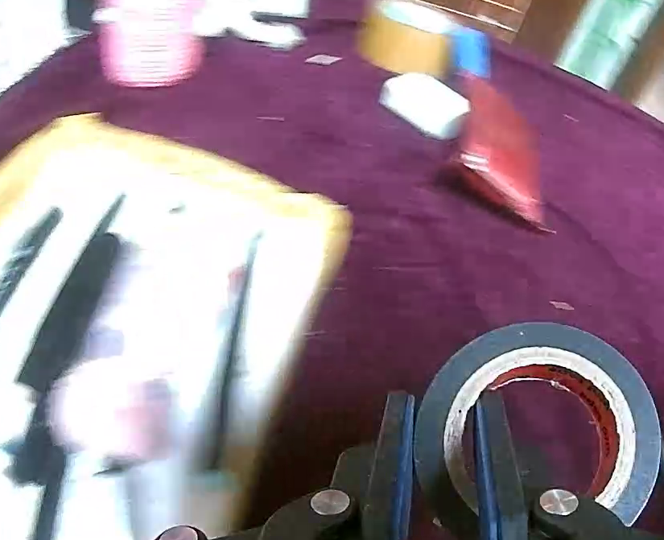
- camera-to-point at <540, 129> minus camera-to-point at <101, 253>? In centimeters, please.
- Approximately 19.9 cm
- Give the 3D distance separating the point at <568, 244> and the point at <633, 347>. In centimeters, please.
- Approximately 9.4 cm
- Depth of the point at <560, 92> from the viewer? In centimeters, please.
- Approximately 51.3 cm
